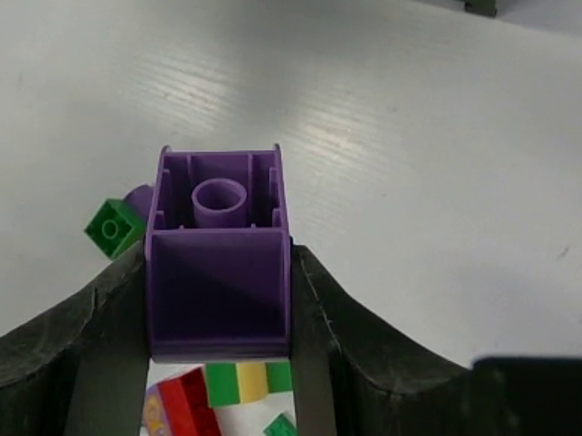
From the camera's own point of view, is the green brick @ (x=113, y=226) toward its left or right?
Options: left | right

left

If the robot pushed the purple lego @ (x=217, y=233) sideways toward the green brick @ (x=113, y=226), would it push to the right or left, as seen by the camera?
Options: right | left

left

